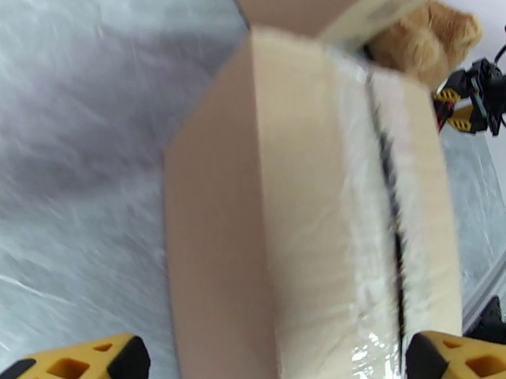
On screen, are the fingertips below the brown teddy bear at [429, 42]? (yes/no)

Yes.

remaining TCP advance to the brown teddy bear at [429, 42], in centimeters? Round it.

Something like 29 centimeters.

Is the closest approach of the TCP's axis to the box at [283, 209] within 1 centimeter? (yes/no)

no

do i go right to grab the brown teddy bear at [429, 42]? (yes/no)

yes

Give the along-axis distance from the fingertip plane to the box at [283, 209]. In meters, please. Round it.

0.05 meters more.

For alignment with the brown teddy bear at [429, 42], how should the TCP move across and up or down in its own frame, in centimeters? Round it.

It's 16 centimeters to the right and 8 centimeters up.

